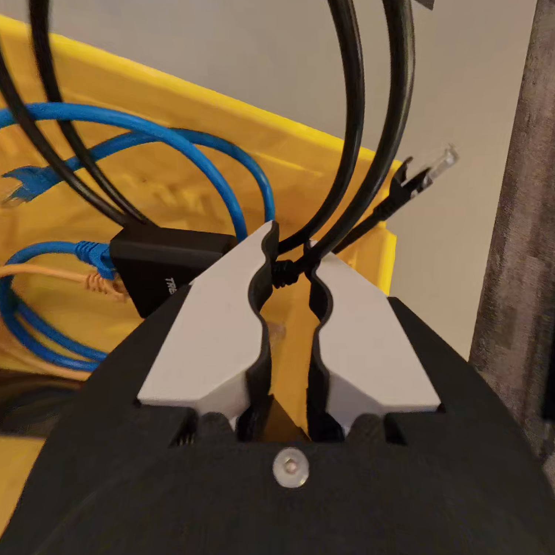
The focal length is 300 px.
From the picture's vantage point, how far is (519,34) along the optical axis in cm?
28.7

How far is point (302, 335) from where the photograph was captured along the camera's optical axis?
0.625 feet

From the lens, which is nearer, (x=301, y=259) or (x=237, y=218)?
(x=301, y=259)

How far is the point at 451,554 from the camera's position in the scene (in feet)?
0.14

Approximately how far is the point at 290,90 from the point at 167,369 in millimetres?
238

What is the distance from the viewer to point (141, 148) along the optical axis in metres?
0.16

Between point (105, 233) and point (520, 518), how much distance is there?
0.22m

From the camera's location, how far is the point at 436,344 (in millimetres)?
77

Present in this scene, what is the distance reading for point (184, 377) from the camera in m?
0.07

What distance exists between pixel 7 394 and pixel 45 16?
0.16 m

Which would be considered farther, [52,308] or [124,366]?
[52,308]

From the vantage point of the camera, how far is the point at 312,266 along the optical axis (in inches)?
4.58

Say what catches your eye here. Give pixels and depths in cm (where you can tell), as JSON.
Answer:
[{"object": "orange cord", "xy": [50, 273]}, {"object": "yellow bin", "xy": [181, 100], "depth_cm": 12.2}, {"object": "blue cord", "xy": [202, 162]}, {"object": "black switch", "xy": [165, 254], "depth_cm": 12.6}]

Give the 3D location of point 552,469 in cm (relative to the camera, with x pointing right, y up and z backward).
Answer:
(109.8, -75.9, -117.7)

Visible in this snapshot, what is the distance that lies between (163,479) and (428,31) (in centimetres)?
37.5

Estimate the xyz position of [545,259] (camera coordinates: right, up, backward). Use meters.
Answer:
(1.111, 0.079, -1.181)

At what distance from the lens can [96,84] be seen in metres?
0.12

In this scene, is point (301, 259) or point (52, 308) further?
point (52, 308)
